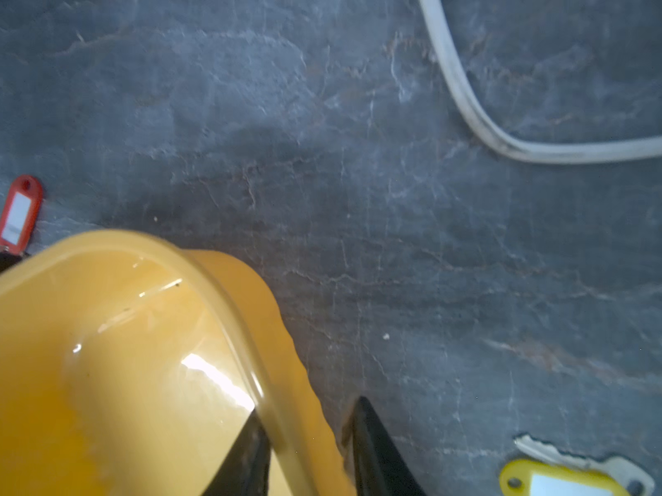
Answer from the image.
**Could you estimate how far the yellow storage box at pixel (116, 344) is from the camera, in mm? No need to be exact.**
About 154 mm from the camera.

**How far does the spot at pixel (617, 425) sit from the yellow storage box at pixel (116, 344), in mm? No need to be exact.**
roughly 249 mm

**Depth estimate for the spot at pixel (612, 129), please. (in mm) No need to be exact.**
Depth: 121 mm.

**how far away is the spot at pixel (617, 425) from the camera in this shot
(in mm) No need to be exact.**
The depth is 128 mm.

